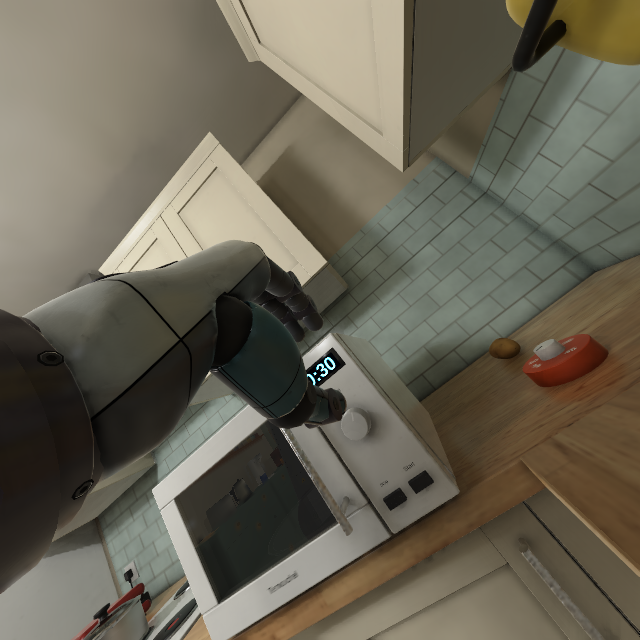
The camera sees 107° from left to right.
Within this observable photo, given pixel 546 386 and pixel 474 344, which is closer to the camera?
pixel 546 386

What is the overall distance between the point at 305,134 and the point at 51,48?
2.990 feet

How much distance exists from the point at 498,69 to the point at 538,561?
0.916 metres

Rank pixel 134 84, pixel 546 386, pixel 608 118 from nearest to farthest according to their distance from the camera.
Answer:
pixel 546 386
pixel 608 118
pixel 134 84

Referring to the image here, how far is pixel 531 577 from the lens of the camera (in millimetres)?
316

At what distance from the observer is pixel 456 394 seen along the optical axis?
2.252 feet

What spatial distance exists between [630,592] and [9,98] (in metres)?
1.770

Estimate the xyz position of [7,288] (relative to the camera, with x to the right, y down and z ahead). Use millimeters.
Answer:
(-1485, -150, 1109)

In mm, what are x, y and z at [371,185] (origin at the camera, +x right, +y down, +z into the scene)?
(236, -615, 1067)

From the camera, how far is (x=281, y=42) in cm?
64.7

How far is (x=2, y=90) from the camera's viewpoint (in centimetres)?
72.2

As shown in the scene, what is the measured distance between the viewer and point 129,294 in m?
0.067

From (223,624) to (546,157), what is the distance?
1260 mm

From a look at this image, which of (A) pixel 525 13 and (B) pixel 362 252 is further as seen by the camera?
(B) pixel 362 252

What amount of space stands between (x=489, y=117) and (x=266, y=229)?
0.760 meters

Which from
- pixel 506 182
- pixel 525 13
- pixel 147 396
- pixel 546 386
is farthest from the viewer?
pixel 506 182

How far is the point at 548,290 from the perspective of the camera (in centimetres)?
81.0

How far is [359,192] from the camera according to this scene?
3.553ft

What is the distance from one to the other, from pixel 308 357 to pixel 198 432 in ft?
3.852

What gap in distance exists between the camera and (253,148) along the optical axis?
131.2 cm

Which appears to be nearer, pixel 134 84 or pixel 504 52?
pixel 504 52

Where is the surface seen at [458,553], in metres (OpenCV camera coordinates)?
(0.205, 0.345, 0.345)

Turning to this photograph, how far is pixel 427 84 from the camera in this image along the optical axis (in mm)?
442
